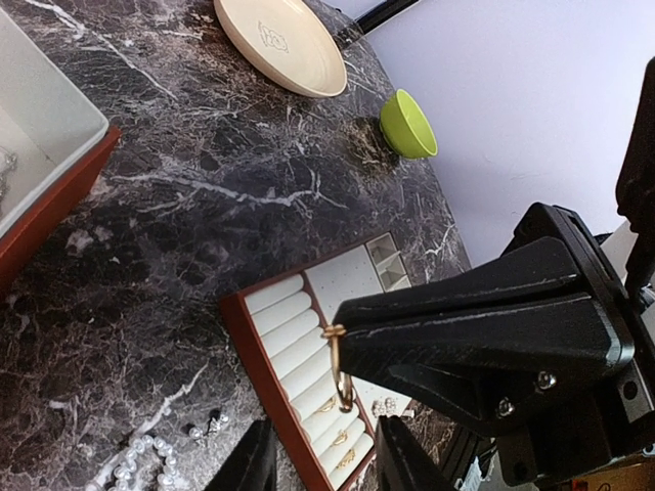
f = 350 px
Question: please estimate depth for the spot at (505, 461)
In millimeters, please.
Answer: Its depth is about 104 millimeters.

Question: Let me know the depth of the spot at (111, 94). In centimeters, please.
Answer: 18.8 centimeters, roughly.

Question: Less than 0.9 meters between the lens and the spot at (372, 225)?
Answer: Yes.

